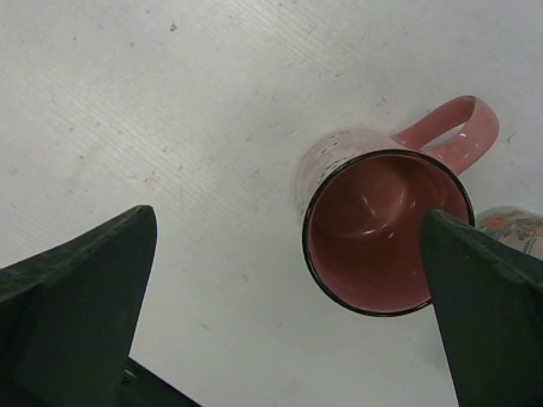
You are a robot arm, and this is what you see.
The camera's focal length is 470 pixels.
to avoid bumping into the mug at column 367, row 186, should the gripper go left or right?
Left.
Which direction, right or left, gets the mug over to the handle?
Right.
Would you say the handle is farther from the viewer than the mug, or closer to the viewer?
Closer.
